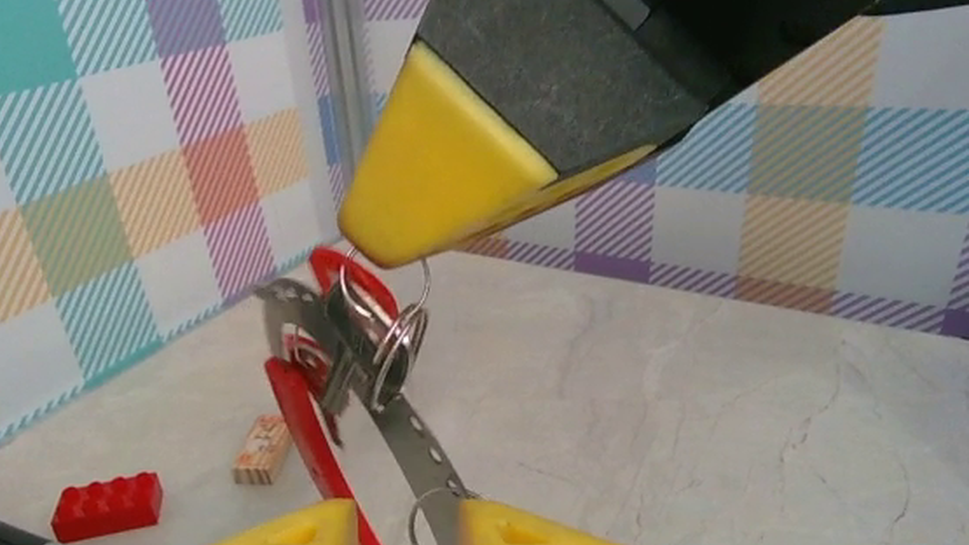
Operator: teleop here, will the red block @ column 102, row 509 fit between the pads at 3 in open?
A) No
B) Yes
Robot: B
